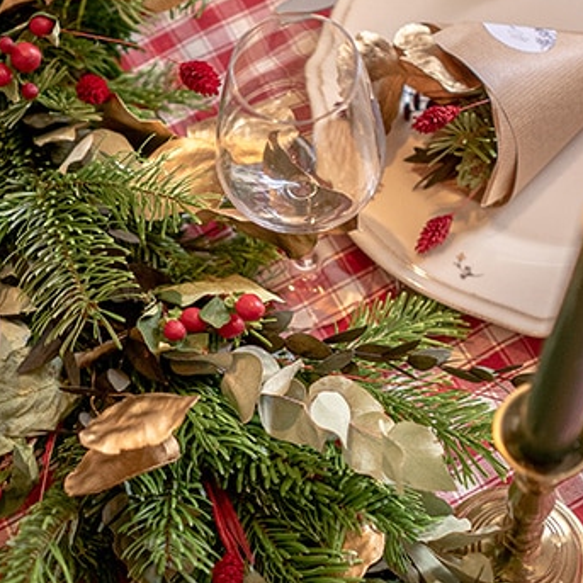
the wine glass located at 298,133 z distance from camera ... 36.2 inches
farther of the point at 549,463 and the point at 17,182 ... The point at 17,182
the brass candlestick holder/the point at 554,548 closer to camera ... The brass candlestick holder
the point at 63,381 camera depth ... 35.2 inches
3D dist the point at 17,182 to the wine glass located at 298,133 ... 5.5 inches
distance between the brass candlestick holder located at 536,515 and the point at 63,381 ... 9.2 inches
